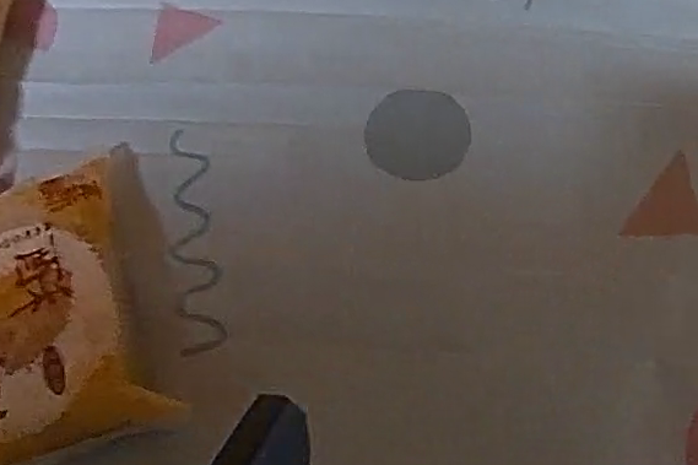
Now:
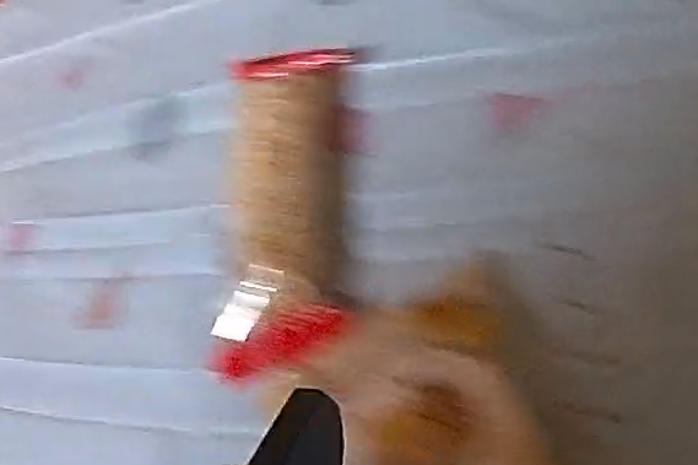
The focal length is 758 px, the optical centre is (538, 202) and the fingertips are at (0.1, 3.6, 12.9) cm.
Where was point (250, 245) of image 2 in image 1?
out of view
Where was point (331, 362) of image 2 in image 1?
out of view
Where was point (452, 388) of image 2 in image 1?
[54, 266]
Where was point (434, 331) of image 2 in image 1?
[51, 211]
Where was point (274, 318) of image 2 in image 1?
out of view
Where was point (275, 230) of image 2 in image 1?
out of view
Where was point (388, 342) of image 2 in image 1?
[8, 216]
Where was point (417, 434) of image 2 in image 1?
[15, 306]
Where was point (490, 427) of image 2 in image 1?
[83, 310]
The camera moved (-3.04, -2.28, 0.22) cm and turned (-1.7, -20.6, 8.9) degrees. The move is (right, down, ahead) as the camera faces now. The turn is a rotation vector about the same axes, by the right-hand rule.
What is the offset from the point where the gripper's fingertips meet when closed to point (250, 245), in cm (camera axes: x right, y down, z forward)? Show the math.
Match in image 1: out of view, so can't triangulate
Depth ≈ 21.9 cm
Right of the camera ≈ -8.8 cm
Down from the camera ≈ 1.3 cm
From the fingertips = (right, down, depth) − fingertips = (-8.8, 1.3, 21.9) − (0.1, 3.6, 12.9) = (-8.9, -2.3, 9.0) cm
Between the fingers? no
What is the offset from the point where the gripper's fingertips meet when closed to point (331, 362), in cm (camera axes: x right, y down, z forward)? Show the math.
Match in image 1: out of view, so can't triangulate
Depth ≈ 19.9 cm
Right of the camera ≈ -5.7 cm
Down from the camera ≈ 4.4 cm
From the fingertips = (right, down, depth) − fingertips = (-5.7, 4.4, 19.9) − (0.1, 3.6, 12.9) = (-5.8, 0.8, 7.0) cm
Between the fingers? no
